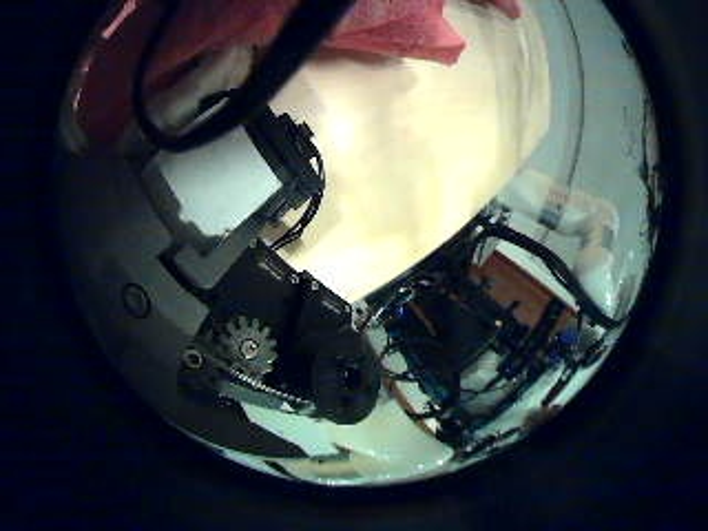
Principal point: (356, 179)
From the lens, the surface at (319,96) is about 7.6 centimetres away.
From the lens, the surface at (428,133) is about 11.3 centimetres away.
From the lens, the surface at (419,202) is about 13.6 centimetres away.
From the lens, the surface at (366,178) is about 10.5 centimetres away.
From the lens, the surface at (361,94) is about 8.4 centimetres away.
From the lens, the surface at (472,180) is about 16.4 centimetres away.
